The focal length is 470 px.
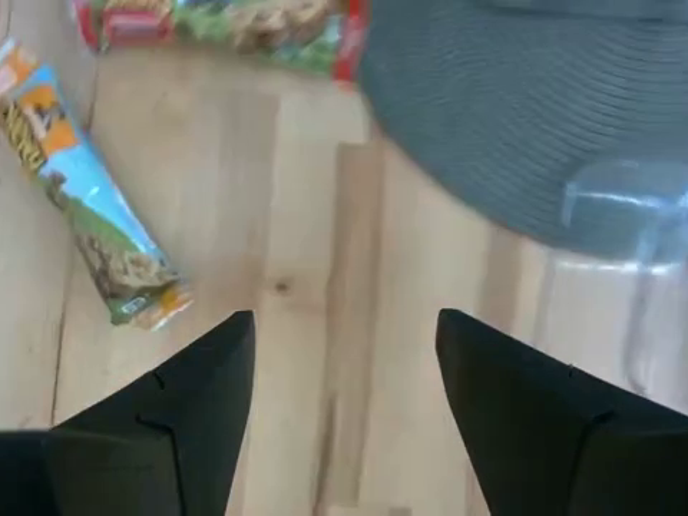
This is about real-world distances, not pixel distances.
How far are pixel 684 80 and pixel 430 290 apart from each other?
0.17 m

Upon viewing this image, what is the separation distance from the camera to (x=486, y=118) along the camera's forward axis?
0.24 meters

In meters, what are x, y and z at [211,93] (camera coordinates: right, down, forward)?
(-0.063, -0.078, 0.219)

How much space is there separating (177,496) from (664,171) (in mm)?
283

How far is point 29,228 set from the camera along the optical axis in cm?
20.9

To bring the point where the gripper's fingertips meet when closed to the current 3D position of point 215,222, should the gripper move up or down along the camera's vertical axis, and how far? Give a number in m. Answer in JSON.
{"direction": "up", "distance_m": 0.035}

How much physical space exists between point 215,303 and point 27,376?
0.10 m

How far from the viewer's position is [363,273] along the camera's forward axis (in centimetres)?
23.4

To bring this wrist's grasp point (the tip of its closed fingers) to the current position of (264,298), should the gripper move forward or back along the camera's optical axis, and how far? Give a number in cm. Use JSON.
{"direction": "forward", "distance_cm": 11.7}

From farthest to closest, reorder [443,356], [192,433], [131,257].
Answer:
[131,257]
[443,356]
[192,433]

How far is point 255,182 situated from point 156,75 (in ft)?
0.23

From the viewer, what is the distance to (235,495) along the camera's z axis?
0.752ft

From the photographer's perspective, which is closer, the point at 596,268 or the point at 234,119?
the point at 234,119

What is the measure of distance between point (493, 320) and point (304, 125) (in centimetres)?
13.7

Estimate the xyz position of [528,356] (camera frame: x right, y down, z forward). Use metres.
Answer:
(0.031, 0.017, 0.082)

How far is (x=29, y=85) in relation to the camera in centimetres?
20.2

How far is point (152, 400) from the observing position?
64 mm

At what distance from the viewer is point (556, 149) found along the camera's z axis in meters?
0.24

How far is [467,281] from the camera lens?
24.2cm

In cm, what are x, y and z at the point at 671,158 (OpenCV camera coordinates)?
(17.2, -5.2, 25.5)

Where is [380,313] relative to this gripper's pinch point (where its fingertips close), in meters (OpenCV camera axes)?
(0.015, 0.009, 0.126)

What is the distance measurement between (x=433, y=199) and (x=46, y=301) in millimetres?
194

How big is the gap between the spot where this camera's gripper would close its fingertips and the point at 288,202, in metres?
0.13

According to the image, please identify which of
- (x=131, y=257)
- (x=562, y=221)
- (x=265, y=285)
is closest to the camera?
(x=131, y=257)

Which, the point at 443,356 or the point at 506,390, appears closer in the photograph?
the point at 506,390

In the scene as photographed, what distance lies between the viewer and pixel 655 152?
0.25 m

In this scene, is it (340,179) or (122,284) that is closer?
(122,284)
